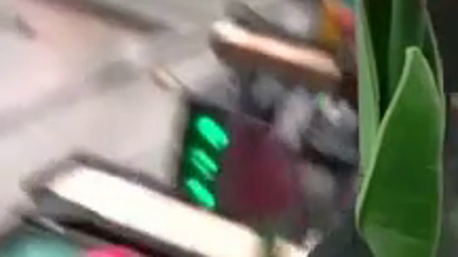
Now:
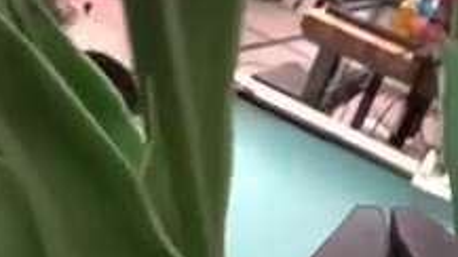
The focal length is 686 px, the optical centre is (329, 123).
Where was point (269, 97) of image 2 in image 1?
[115, 215]
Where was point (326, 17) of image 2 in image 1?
[240, 38]
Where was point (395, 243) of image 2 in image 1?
on the gripper
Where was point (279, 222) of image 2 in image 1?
out of view
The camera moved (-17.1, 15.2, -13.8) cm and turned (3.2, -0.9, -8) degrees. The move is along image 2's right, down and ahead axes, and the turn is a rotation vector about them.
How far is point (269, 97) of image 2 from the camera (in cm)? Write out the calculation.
In image 1: (115, 215)
Lens distortion: small
Without the rotation = (115, 215) rotated by (-3.2, 0.9, 8) degrees = (112, 223)
Shift in x = 112 - 269 = -157 px
Pixels from centre = 112 - 329 = -217 px
Depth = (focal length × move right - pixels from centre × move ahead) / shift = (686 × (-17.1) - (-217) × (-13.8)) / (-157) = (-11730.6 - 2994.6) / (-157) = -14725.2 / (-157) = 93.8 cm
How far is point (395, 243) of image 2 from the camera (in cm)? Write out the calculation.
In image 1: it moves with the camera, so can't triangulate
Depth by eye ≈ 9.2 cm
